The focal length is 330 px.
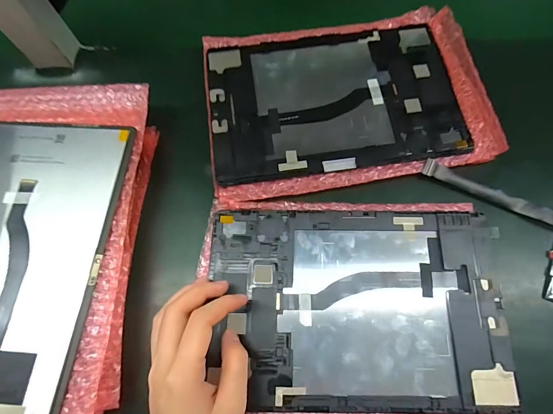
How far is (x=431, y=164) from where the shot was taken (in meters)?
0.31

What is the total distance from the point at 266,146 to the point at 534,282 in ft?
0.89

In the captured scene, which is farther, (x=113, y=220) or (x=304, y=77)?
(x=304, y=77)

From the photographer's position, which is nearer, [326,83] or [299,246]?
[299,246]

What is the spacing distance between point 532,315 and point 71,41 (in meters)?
0.53

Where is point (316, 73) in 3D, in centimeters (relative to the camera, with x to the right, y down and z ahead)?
(4.3, -14.2, 35.1)

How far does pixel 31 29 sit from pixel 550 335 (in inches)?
21.90

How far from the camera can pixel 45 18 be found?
34.3 cm

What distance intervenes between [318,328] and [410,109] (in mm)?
229

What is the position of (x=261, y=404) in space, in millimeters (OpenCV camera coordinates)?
(-11, 151, 257)

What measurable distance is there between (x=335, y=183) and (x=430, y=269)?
0.11 meters

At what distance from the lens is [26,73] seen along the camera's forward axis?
389 mm

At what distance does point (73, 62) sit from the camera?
0.38 m

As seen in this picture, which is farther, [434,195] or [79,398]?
[434,195]

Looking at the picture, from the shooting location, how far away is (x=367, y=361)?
0.873 ft

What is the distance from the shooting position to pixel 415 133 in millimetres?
321

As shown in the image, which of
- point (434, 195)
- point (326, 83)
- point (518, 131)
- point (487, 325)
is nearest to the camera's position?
point (487, 325)

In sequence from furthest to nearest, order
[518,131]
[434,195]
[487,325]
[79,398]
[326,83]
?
1. [518,131]
2. [326,83]
3. [434,195]
4. [487,325]
5. [79,398]

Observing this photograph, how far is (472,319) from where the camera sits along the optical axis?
268 mm

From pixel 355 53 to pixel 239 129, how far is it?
0.15 metres

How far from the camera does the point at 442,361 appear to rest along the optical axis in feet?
0.86

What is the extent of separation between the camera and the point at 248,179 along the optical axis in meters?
0.32

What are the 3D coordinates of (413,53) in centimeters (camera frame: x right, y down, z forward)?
(14.8, -16.5, 35.1)
